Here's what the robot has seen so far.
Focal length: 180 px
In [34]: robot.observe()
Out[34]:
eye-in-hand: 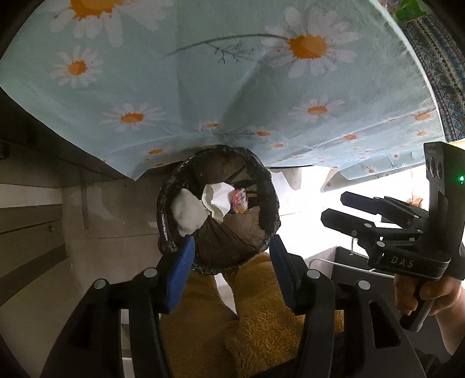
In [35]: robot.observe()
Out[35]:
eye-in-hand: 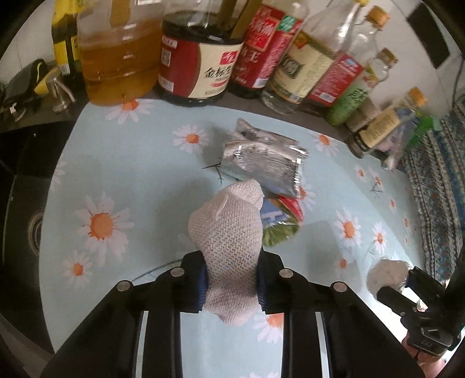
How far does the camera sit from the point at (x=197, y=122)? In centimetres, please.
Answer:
20.8
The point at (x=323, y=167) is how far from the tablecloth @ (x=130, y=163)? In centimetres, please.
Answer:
25.4
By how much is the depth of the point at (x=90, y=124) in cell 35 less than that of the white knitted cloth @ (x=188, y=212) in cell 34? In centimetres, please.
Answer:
20.0
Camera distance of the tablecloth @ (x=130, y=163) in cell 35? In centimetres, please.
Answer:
16.4
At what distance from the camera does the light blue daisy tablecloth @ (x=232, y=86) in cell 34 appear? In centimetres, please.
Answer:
12.2
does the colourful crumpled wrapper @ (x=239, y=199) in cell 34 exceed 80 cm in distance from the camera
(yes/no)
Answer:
No
